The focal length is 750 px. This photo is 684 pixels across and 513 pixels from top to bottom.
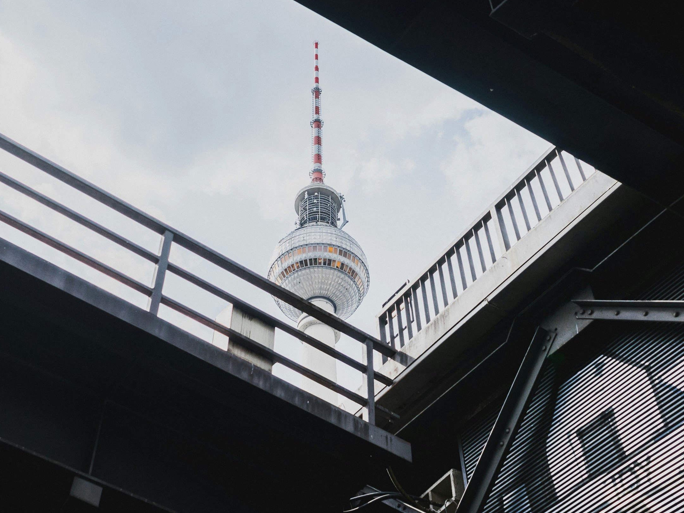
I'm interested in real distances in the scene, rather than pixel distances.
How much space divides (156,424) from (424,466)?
4475 millimetres

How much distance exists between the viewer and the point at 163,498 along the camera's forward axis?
7898 millimetres

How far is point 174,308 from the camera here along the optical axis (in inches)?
336

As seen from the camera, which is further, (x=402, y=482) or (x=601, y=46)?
(x=402, y=482)

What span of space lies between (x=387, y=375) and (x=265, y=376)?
3.50m

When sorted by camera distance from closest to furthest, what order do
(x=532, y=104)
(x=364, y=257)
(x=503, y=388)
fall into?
(x=532, y=104) → (x=503, y=388) → (x=364, y=257)

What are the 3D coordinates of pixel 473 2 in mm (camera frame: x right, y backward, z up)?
(1105, -6333, 2139)

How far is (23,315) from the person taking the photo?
7.41m

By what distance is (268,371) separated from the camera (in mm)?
8745

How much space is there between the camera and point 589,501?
319 inches

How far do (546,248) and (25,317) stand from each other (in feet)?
20.4

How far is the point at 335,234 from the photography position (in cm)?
5592

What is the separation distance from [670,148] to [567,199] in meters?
1.81

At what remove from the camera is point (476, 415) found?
10.5 m

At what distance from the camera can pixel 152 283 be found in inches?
332

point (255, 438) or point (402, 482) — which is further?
point (402, 482)

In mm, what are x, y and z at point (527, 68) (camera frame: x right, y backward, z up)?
(1699, -6908, 1727)

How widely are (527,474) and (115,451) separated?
482cm

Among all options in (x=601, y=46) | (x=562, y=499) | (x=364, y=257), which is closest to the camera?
(x=601, y=46)

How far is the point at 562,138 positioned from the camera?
759 centimetres

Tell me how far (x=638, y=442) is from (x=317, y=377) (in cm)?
373

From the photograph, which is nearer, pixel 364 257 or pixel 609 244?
pixel 609 244

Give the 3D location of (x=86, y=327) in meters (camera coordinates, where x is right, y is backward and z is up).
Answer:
(-2.62, -7.60, -0.73)
